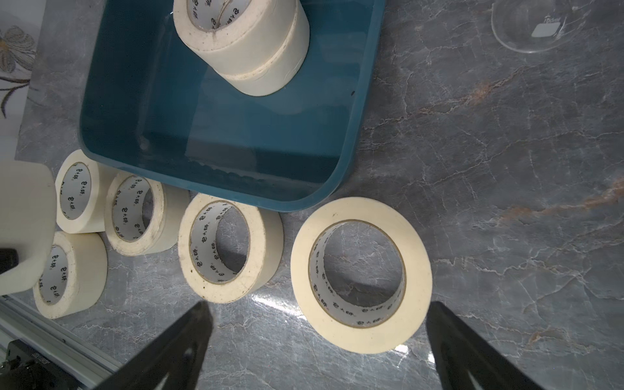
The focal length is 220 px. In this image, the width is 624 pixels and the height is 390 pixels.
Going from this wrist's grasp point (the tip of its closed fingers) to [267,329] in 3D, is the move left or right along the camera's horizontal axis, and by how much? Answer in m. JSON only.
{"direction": "left", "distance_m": 0.054}

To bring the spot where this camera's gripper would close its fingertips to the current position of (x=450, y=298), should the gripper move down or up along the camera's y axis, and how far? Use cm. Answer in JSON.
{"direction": "down", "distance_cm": 3.4}

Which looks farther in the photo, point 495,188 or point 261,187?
point 261,187

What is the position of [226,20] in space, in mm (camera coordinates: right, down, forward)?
(-104, -181, 251)

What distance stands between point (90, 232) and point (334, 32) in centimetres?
45.0

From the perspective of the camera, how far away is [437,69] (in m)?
0.202

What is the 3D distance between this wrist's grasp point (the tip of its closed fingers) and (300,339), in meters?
0.162

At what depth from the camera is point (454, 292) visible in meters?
0.183

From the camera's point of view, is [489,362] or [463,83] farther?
[463,83]

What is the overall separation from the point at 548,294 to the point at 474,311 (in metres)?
0.051

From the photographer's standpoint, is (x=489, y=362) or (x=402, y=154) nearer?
(x=489, y=362)

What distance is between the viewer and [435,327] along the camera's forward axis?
0.313 ft

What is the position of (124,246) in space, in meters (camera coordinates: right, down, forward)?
(-0.244, 0.067, 0.280)

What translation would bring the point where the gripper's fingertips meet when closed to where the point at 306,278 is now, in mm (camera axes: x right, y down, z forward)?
(-9, 22, 97)

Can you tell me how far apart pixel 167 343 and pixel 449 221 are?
0.663 feet

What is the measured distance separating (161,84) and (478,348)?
0.430 metres

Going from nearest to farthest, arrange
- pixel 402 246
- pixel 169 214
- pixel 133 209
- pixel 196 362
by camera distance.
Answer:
pixel 196 362, pixel 402 246, pixel 169 214, pixel 133 209

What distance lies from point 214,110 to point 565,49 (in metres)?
0.349

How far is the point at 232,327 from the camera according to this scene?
0.256 meters

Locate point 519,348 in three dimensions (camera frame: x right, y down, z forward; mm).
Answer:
(154, 112, 166)

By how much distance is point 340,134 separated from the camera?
226mm

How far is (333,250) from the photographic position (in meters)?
0.223

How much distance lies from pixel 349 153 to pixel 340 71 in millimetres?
124

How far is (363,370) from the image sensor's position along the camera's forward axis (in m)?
0.203

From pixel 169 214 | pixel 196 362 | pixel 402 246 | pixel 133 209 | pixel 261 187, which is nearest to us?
pixel 196 362

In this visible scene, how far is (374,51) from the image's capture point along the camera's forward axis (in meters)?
0.153

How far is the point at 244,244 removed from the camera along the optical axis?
261 mm
